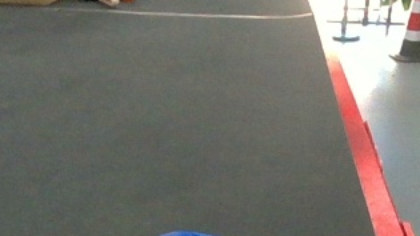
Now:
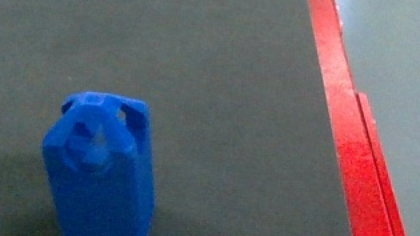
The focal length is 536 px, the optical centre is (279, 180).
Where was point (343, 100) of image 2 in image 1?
[389, 229]
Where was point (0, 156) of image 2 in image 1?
out of view
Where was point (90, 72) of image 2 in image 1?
[165, 216]
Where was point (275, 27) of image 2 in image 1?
[322, 168]
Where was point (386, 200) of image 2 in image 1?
out of view
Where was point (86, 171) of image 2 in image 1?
out of view
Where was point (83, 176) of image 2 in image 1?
out of view
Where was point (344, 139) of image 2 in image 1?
out of view
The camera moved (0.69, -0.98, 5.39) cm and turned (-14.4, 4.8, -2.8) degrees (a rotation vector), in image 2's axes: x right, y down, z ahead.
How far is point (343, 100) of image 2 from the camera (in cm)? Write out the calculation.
In image 1: (389, 229)
Lens distortion: small
With the camera's turn undone = (389, 229) rotated by (14.4, -4.8, 2.8) degrees = (344, 98)
Shift in y = 98 - 100 = -2 px, too small to triangulate
Estimated depth: about 49.3 cm
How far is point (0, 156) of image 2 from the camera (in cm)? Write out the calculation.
In image 1: out of view, so can't triangulate
Estimated depth: about 37.9 cm
